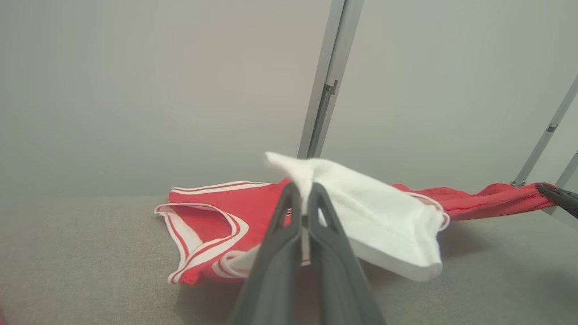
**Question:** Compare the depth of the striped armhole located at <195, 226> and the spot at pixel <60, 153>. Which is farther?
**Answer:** the spot at pixel <60, 153>

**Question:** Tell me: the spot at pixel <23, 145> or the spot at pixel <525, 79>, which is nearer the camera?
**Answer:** the spot at pixel <23, 145>

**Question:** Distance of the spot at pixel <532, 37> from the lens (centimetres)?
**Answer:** 76.7 cm

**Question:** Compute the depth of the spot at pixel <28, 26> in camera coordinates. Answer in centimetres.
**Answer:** 42.8 cm

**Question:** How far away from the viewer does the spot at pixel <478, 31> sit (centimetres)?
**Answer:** 70.4 cm

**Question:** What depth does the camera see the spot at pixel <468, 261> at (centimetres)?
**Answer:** 34.9 cm

